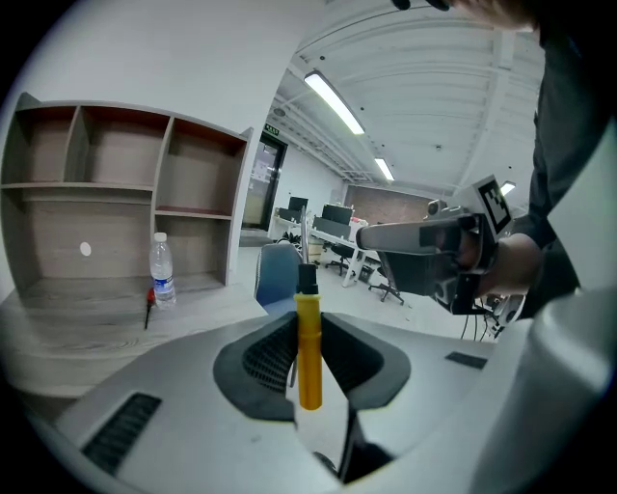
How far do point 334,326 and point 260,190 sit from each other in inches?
150.21

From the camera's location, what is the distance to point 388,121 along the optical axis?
177.5 cm

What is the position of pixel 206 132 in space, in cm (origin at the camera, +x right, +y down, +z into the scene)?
(-33.0, -36.8, 35.1)

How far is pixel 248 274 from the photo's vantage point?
2.081 m

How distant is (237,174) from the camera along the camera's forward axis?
455 millimetres

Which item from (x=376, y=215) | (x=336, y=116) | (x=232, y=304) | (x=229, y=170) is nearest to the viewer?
(x=232, y=304)

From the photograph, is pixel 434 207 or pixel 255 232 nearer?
pixel 434 207

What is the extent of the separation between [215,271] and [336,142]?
355.9cm

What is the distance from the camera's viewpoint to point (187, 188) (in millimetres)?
424

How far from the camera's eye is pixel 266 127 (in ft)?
7.347

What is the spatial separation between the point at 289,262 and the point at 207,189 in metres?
0.677

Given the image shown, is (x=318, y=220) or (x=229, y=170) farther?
(x=318, y=220)

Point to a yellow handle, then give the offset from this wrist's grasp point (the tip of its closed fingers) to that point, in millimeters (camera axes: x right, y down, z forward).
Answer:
(308, 358), offset (-7, 30, -19)

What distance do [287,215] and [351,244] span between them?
1.736m

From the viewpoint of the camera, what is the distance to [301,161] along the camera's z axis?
3.752 meters

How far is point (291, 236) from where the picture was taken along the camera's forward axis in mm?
3787

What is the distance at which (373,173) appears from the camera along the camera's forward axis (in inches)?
158.67

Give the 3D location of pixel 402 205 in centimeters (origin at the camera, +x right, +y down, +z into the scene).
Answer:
(310.5, -126.9, 420.2)
